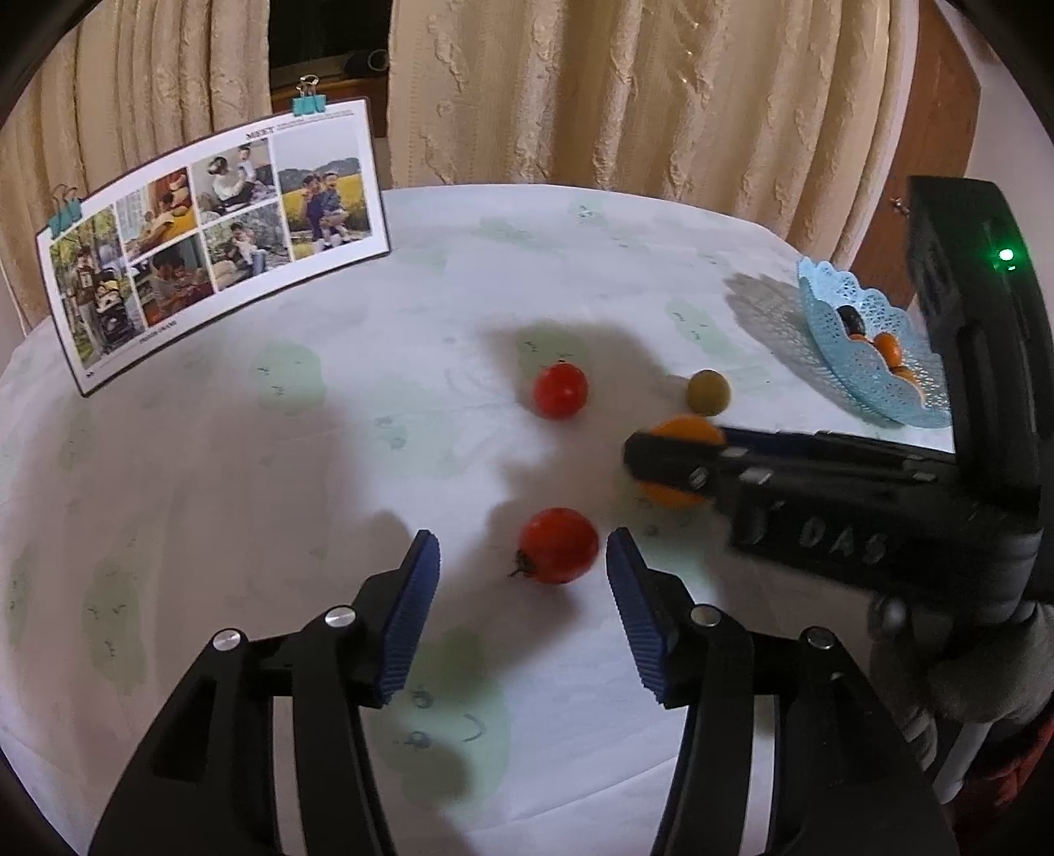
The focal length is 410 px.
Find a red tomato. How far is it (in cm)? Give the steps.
Location: (558, 539)
Endpoints: (552, 582), (565, 508)
Size in the image = sqrt((565 - 552)^2 + (582 - 508)^2) = 75 px
Actual size: about 2.6 cm
Distance from the camera = focal length * actual size / size in the image = 410 * 2.6 / 75 = 14.2 cm
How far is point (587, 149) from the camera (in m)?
0.53
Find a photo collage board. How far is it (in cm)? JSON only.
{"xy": [247, 212], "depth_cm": 21.1}
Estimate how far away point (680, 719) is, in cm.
11.0
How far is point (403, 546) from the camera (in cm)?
14.6
